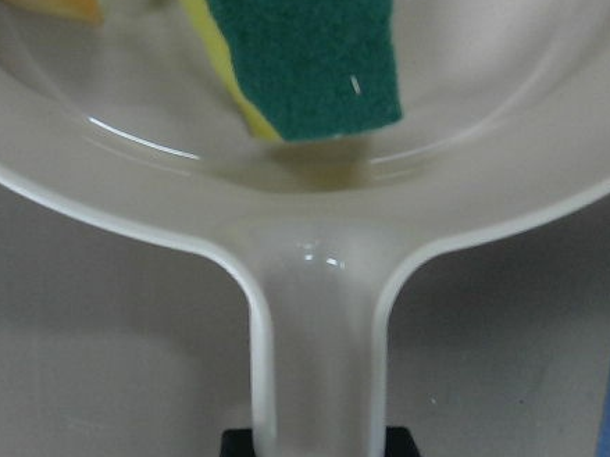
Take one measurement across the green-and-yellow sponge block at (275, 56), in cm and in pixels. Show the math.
True size ≈ 5.0 cm
Opposite edges: (209, 56), (395, 56)
Size in the image = 395 − 209 = 186 px
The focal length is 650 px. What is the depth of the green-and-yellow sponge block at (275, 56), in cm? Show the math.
Depth = focal length × true size / size in the image = 650 × 5.0 / 186 = 17.5 cm
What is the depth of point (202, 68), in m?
0.182
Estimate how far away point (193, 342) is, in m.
0.212
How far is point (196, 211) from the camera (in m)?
0.161
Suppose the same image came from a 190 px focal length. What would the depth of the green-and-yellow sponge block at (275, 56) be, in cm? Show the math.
Depth = focal length × true size / size in the image = 190 × 5.0 / 186 = 5.1 cm
